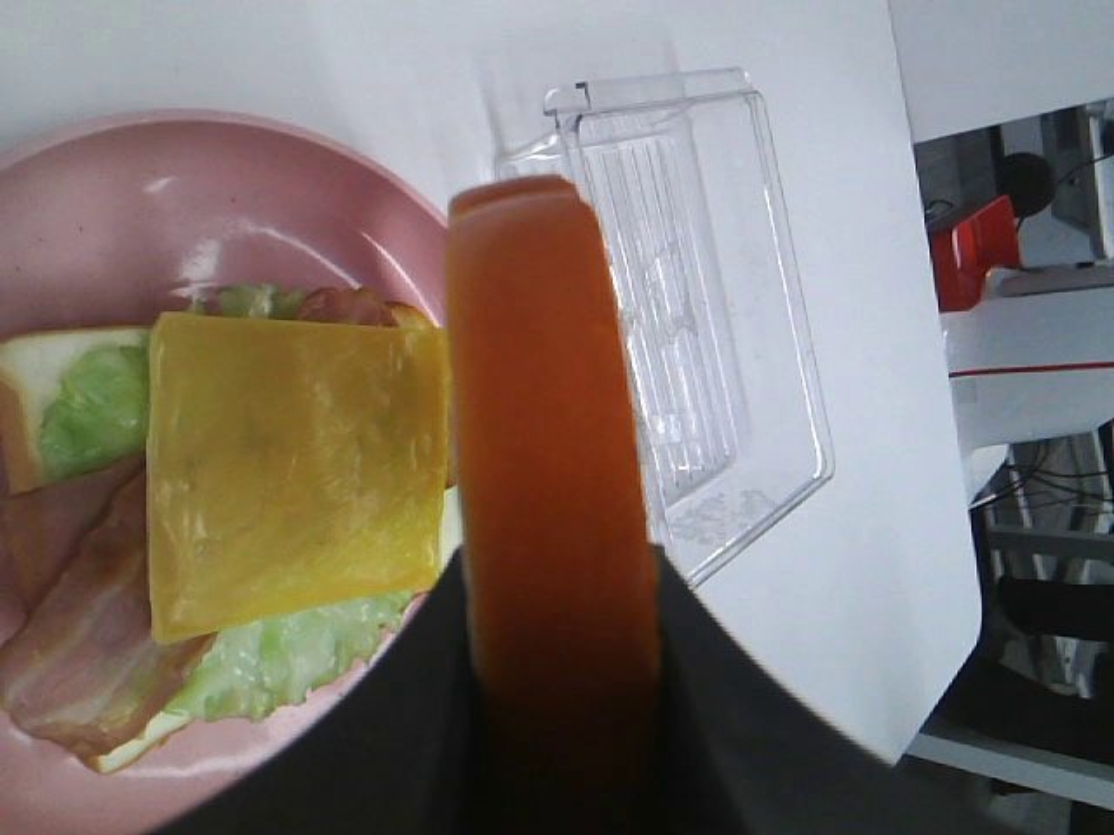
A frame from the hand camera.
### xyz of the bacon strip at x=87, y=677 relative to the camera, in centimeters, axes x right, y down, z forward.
(-10.6, 6.8, 19.7)

